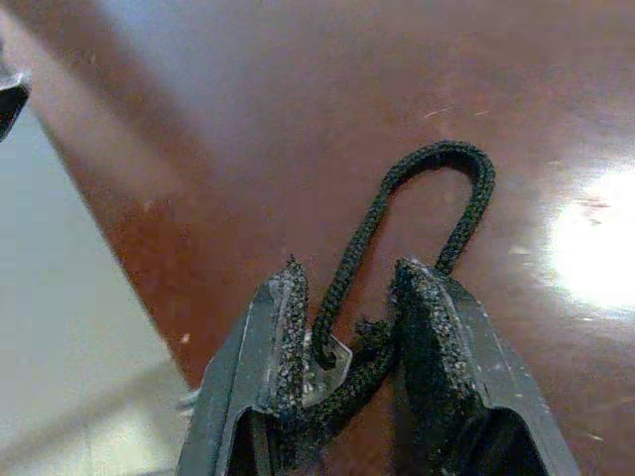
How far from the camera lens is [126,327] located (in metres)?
0.12

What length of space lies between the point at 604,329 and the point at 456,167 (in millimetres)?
53

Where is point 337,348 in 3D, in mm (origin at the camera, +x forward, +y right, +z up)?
(95, 4, -27)

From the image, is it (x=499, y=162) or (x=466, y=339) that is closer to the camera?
(x=466, y=339)

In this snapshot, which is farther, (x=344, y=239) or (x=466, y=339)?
(x=344, y=239)

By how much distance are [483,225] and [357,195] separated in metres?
0.04

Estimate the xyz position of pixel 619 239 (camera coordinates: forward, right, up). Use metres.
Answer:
(0.097, 0.073, -0.001)

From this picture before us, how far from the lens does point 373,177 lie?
12.0 cm

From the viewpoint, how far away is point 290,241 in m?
0.12

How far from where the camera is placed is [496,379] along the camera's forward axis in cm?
6.3

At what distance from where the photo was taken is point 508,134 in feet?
0.38

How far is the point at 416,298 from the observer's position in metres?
0.09

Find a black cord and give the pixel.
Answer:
(443,152)

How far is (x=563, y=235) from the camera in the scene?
103 millimetres

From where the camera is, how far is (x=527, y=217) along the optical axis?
0.352 feet

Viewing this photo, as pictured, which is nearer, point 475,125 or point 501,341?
point 501,341

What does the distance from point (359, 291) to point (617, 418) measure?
0.199 ft

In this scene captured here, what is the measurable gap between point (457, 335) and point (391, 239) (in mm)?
42
